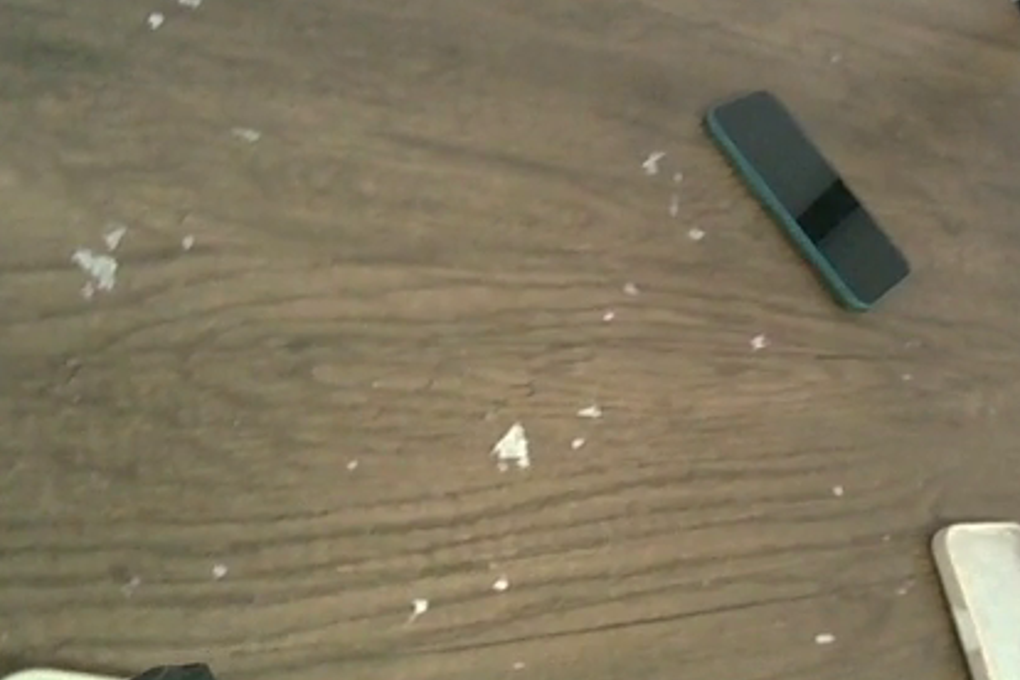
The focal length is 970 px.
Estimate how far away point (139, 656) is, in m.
0.29
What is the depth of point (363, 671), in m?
0.32
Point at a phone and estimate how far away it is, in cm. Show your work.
Position in the image: (782, 166)
Edges: (730, 102), (884, 295)
Size in the image = √((884 − 730)² + (295 − 102)²) = 247 px
Physical size ≈ 14.5 cm
Distance = focal length × physical size / size in the image = 970 × 14.5 / 247 = 56.9 cm
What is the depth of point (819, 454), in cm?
48.9
